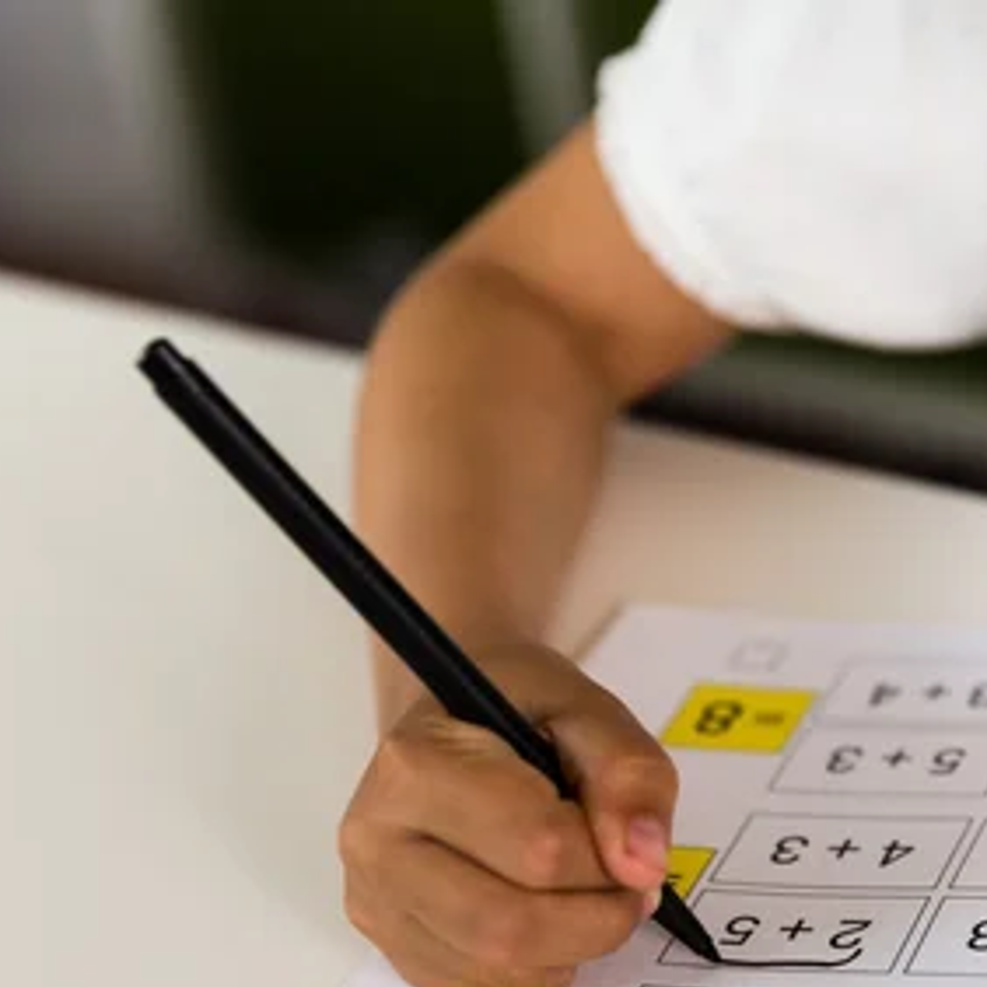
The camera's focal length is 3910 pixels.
how big is the black pencil lengthwise
A rough figure will do. Answer: 6 inches
What's the camera depth reading for the black pencil? A rough figure will do. Answer: 26 inches
